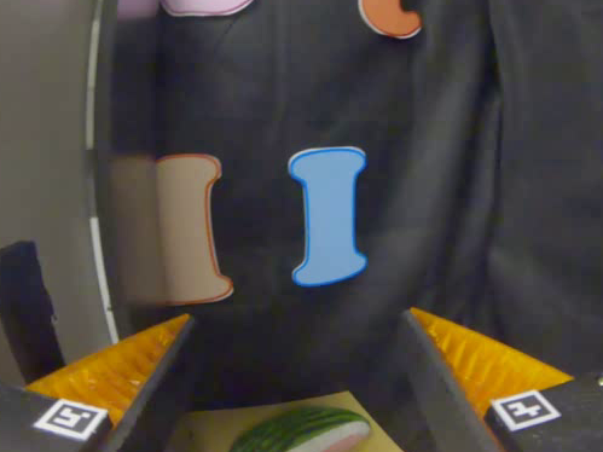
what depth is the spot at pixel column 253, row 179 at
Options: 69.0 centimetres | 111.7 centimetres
69.0 centimetres
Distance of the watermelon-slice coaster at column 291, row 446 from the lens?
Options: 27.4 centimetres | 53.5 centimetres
53.5 centimetres
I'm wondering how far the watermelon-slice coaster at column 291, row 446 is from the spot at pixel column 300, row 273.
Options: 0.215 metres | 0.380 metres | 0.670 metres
0.380 metres
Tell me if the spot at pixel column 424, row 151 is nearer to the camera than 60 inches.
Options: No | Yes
Yes
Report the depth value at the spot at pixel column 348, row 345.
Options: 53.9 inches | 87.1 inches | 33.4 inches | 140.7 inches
33.4 inches
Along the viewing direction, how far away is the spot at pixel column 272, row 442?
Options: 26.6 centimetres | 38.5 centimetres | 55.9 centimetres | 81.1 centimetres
55.9 centimetres
